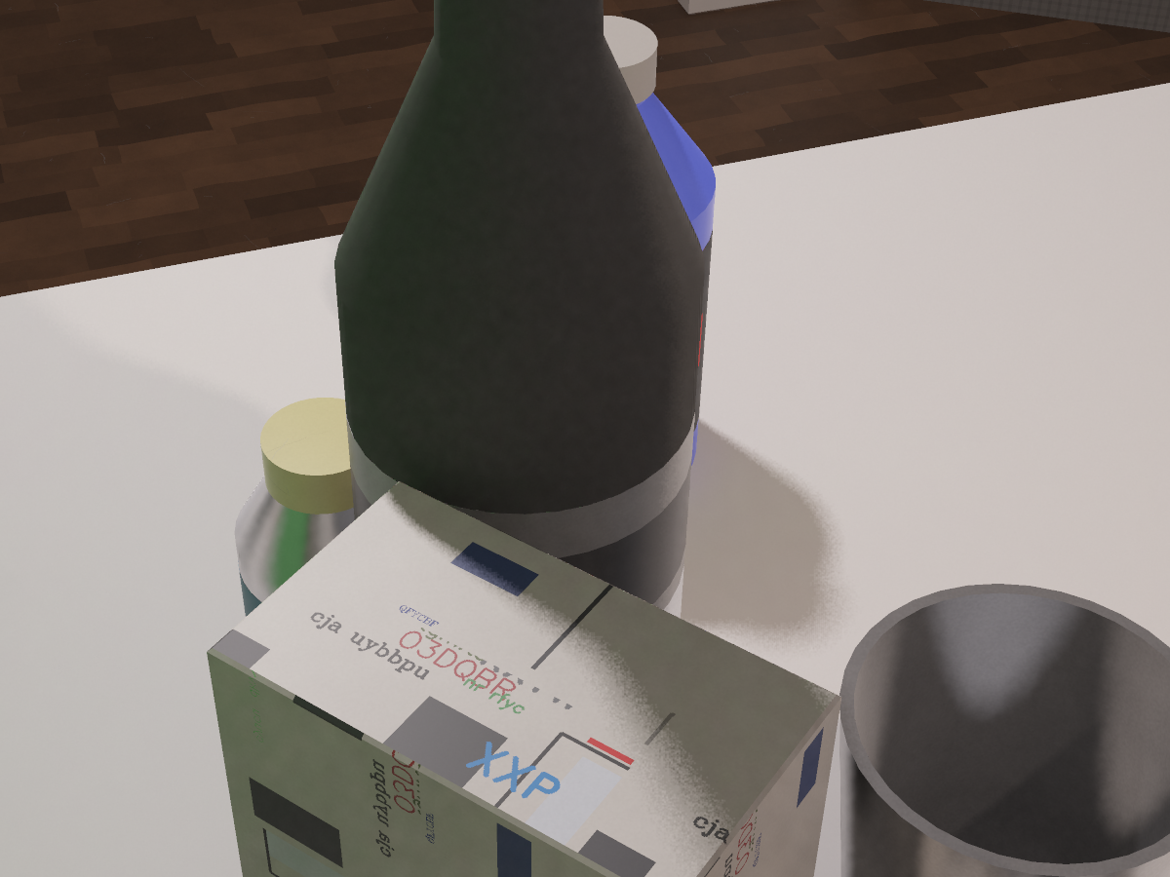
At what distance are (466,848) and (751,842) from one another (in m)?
0.05

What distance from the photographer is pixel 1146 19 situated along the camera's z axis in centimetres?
255.1

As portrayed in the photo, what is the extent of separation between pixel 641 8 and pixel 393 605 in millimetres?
2300

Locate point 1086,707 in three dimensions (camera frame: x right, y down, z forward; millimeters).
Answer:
(115, 62, 443)

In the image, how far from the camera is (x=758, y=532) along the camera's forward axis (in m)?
0.61

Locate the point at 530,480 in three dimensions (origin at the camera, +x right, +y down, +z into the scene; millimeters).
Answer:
(-11, 8, 387)

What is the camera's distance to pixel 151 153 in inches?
90.15

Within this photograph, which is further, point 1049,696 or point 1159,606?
point 1159,606

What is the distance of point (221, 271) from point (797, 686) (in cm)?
41.1

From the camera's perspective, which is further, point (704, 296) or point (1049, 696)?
point (704, 296)

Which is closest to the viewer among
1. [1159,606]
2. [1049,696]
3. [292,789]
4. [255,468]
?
[292,789]

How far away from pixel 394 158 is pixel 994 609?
0.561ft

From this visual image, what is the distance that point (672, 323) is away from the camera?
381 millimetres

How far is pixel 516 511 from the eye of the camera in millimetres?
393

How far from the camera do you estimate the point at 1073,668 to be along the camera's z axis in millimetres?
440

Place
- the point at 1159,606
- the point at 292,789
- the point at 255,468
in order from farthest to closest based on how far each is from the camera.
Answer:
the point at 255,468 → the point at 1159,606 → the point at 292,789

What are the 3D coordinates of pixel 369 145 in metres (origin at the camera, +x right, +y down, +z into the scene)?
(-0.258, -0.349, 2.311)

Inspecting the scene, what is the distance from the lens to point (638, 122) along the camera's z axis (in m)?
0.37

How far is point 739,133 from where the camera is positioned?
7.702 ft

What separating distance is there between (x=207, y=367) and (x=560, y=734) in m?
0.36

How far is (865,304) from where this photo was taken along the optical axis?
2.295 ft

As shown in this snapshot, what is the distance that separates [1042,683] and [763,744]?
13.1 centimetres

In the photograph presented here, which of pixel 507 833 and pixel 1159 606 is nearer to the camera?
pixel 507 833
